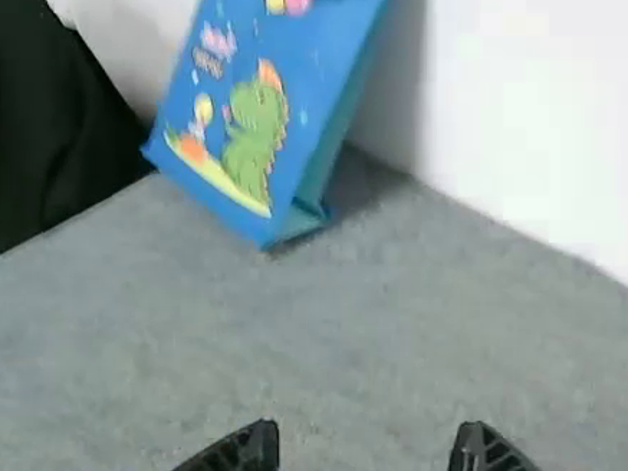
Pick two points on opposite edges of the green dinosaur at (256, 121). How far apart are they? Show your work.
Physical size ≈ 9.9 cm
Edge pixels: (247, 191), (264, 70)
Size in the image = √((264 - 247)² + (191 - 70)²) = 122 px
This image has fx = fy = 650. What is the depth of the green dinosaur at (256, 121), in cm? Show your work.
Distance = focal length × physical size / size in the image = 650 × 9.9 / 122 = 52.7 cm
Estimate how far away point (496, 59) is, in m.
0.471
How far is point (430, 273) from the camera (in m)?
0.510
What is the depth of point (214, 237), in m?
0.562
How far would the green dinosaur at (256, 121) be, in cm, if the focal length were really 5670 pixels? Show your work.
Distance = focal length × physical size / size in the image = 5670 × 9.9 / 122 = 460.1 cm
